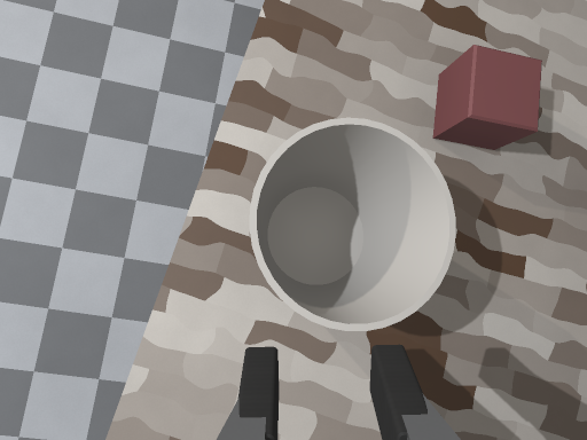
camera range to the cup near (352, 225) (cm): 27.3
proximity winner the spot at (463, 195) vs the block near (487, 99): block near (487, 99)
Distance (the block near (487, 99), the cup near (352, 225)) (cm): 10.4
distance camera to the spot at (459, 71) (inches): 10.6
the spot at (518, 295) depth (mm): 292
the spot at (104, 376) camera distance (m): 0.244
